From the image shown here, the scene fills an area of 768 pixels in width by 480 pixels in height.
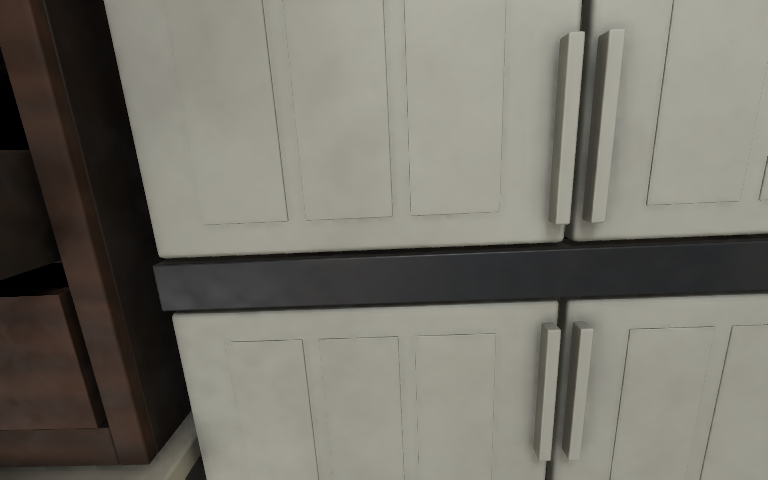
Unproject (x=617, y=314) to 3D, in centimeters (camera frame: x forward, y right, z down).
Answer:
(31.8, 21.0, 6.7)

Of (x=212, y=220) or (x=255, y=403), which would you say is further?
(x=255, y=403)

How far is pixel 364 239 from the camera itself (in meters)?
0.31

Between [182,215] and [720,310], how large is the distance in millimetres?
481

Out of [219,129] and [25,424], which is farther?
[25,424]

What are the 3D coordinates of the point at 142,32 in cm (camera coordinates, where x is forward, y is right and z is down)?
(27.1, -18.5, -15.9)

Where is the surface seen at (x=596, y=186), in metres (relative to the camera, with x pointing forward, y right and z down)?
(0.276, 0.166, -0.042)

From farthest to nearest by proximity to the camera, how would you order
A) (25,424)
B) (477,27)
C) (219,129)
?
(25,424) > (219,129) > (477,27)

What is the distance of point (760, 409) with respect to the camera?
1.106ft

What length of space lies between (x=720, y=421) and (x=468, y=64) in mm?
410

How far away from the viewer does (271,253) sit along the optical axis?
0.31 m

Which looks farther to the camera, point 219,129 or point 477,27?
point 219,129

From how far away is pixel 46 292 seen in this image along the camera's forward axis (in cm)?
29.9

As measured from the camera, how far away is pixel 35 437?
0.34 metres

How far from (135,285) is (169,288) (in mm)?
42

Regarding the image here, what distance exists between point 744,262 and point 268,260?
0.41 m

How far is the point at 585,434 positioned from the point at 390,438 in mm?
193

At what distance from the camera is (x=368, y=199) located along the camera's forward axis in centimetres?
29.7

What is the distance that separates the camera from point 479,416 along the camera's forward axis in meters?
0.35

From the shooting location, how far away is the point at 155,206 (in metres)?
0.30

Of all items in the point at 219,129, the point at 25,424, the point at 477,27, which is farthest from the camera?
the point at 25,424

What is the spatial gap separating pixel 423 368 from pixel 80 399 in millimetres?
311

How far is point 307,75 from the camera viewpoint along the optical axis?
27.4cm
